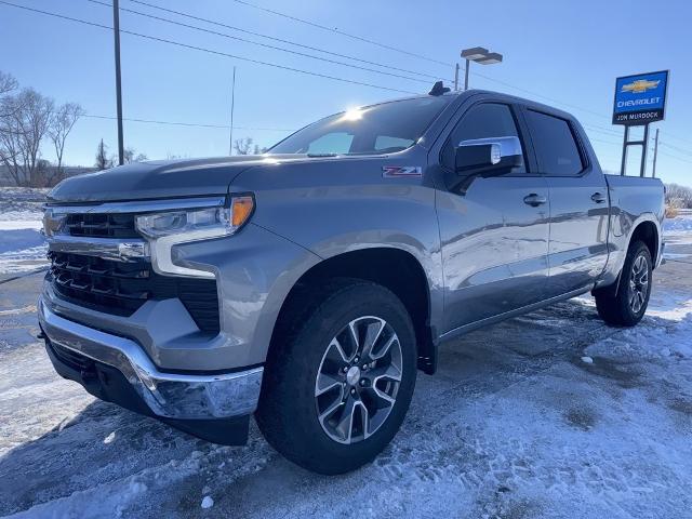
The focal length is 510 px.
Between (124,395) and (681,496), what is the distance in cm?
242

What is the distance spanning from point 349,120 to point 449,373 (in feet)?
6.39

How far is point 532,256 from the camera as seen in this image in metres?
3.42

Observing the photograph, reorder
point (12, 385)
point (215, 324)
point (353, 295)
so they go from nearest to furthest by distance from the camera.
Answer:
point (215, 324), point (353, 295), point (12, 385)

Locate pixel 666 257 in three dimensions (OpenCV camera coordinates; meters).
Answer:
(6.74, -0.03, 10.81)

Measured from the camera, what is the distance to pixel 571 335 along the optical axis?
4793mm

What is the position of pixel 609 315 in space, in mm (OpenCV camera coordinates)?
(2565, 543, 5008)

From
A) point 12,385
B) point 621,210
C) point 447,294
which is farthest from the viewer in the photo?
point 621,210

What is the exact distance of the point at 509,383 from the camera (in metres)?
3.56

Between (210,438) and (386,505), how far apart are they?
80cm

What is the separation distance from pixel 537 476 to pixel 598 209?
2.56 m

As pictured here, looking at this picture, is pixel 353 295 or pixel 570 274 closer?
pixel 353 295

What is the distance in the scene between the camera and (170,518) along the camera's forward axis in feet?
6.79

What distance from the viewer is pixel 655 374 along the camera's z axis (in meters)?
3.84

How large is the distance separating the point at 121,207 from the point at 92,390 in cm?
84

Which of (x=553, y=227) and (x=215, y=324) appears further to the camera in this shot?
(x=553, y=227)

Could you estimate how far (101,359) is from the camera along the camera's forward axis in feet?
6.84

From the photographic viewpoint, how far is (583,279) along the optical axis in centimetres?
415

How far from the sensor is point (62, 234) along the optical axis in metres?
2.38

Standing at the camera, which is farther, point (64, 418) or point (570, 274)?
point (570, 274)

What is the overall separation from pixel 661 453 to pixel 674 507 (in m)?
0.51

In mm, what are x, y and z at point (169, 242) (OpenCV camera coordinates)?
(-661, -63, 1921)

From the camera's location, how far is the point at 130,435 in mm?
2752
